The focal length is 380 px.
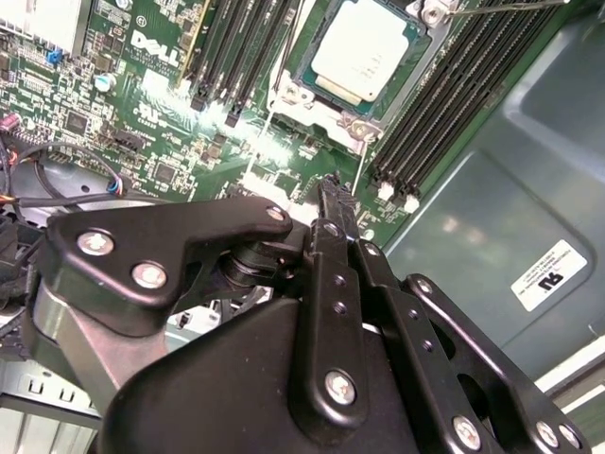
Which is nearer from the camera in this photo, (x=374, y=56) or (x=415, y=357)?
(x=415, y=357)

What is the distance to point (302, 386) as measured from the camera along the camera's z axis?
62mm

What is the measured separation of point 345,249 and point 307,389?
0.203 feet

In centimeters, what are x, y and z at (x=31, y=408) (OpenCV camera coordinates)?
(-18.0, 12.2, 24.7)

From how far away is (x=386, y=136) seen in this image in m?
0.234

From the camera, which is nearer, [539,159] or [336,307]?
[336,307]

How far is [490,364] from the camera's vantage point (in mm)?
97

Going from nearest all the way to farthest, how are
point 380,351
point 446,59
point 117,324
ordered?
point 117,324
point 380,351
point 446,59

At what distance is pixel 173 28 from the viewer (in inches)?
7.87

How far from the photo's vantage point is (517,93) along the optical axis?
0.218 metres

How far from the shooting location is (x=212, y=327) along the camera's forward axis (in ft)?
0.685

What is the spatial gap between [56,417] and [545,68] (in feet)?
1.241

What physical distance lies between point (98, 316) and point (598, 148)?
0.195m

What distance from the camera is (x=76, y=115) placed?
224 millimetres

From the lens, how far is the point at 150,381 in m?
0.056

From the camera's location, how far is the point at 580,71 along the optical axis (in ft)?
0.608

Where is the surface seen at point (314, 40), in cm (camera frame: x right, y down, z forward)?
(0.7, -10.0, 20.2)

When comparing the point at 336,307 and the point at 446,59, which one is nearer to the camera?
the point at 336,307

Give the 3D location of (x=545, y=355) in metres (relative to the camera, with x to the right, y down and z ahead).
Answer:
(0.092, 0.049, 0.138)

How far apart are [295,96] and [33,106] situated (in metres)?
0.157

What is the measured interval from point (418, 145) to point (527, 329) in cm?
12.8

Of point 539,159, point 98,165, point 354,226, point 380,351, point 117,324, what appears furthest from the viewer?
point 98,165

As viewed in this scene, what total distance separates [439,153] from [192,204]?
186 mm
